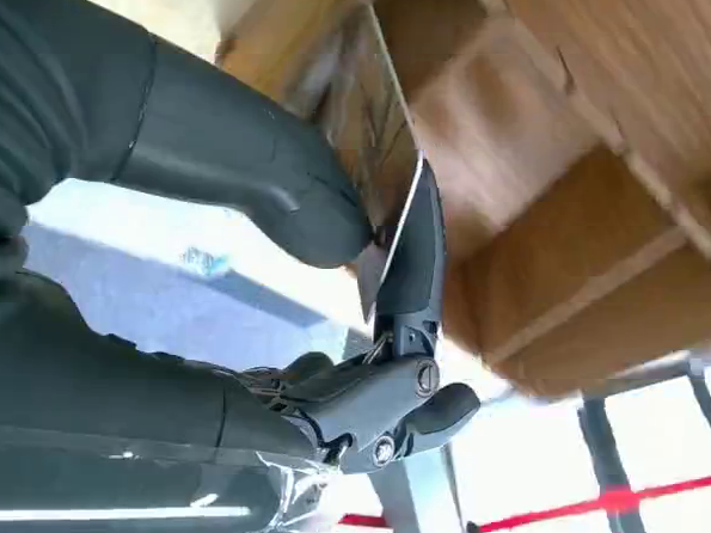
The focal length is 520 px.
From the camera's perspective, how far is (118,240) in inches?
10.66

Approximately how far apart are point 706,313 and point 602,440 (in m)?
3.58

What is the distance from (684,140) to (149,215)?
0.24 meters

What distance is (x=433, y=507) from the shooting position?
1244 mm

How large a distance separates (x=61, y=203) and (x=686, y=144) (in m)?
0.27

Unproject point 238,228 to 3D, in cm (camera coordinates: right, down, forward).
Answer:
(-6.0, -2.0, 27.2)

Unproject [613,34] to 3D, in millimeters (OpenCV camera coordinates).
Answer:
(87, -78, 167)

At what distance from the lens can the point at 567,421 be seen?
343.3 centimetres

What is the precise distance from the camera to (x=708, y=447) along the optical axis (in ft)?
9.50

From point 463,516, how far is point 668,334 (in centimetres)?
132.3

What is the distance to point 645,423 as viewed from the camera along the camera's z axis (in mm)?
3164

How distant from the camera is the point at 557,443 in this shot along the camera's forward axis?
3417 millimetres

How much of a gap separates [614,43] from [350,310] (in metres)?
0.30

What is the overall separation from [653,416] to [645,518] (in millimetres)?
634

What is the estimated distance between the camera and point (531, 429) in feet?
11.51

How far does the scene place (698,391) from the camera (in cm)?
302.9

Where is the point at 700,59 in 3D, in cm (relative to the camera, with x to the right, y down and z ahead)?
(12.0, -7.2, 17.2)

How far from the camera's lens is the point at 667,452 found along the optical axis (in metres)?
3.03
